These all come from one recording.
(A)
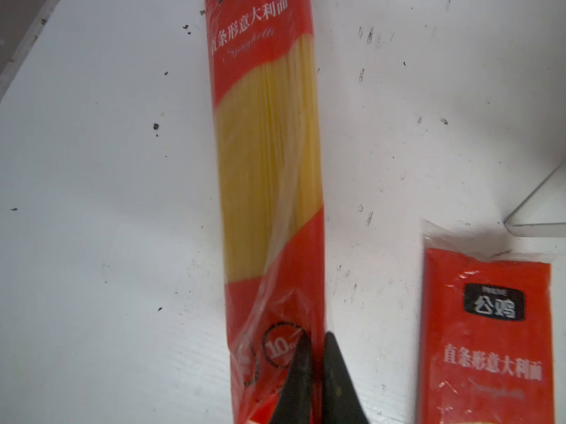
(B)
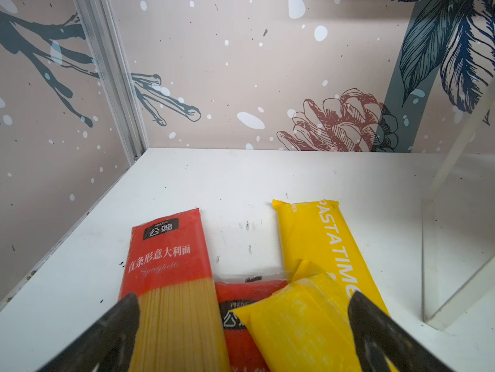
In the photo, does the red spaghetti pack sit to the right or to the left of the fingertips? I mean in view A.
Right
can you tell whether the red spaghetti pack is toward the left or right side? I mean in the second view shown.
Left
